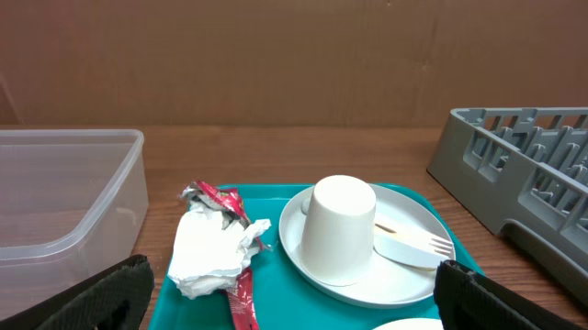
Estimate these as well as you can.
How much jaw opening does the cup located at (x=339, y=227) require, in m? Approximately 0.061m
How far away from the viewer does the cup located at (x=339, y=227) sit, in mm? Approximately 252mm
